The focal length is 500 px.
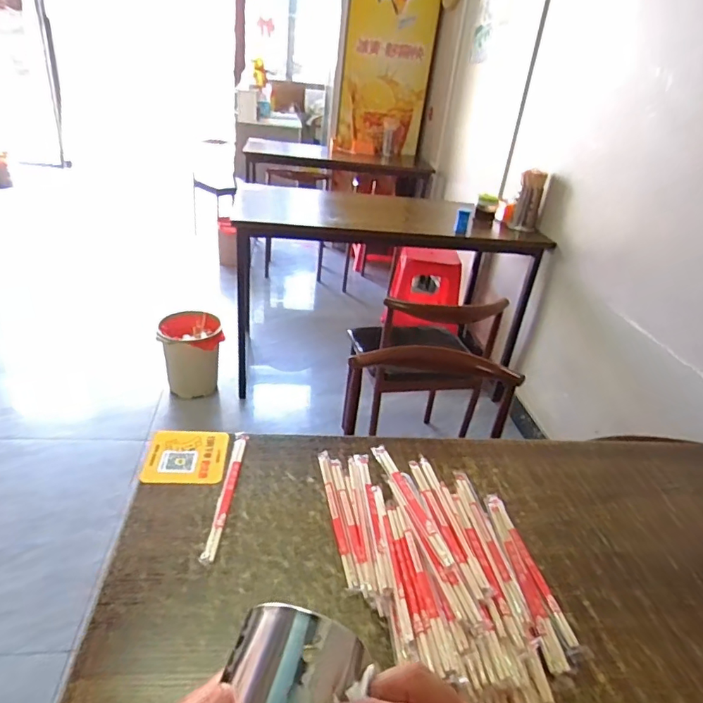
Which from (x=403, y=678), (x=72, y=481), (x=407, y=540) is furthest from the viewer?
(x=72, y=481)

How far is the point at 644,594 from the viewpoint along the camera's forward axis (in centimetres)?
56.7

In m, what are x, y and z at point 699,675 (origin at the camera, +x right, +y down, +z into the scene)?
(0.340, 0.317, 0.492)

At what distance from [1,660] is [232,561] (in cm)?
101.2

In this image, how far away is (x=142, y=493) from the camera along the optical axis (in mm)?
611

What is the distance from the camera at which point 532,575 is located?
559mm

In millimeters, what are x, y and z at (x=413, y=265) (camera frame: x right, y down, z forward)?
(342, -475, 2794)

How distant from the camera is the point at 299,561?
0.553 meters

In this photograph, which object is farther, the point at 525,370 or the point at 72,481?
the point at 525,370

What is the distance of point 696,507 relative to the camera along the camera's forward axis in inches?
27.41

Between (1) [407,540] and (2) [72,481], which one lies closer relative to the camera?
(1) [407,540]

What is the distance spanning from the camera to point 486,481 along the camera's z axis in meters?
0.696

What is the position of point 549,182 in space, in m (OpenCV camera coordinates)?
(0.816, -0.697, 2.079)

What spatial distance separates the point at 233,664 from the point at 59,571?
4.236 ft

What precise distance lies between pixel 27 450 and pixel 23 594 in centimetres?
69.5

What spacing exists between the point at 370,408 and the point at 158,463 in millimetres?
1043

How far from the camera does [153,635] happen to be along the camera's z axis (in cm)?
46.8

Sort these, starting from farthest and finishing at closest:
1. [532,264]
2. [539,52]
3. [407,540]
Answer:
[539,52] → [532,264] → [407,540]

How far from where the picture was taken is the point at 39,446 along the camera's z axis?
1875mm

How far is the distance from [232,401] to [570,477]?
181.1 cm

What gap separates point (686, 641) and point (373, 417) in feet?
3.851

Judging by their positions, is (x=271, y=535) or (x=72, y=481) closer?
(x=271, y=535)

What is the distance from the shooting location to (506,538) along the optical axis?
1.945 ft
